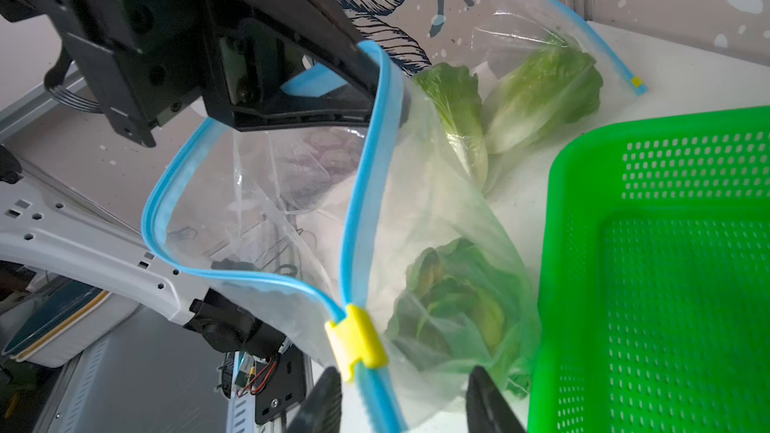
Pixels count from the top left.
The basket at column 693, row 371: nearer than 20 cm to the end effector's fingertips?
no

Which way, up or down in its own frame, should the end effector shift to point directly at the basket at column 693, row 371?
down

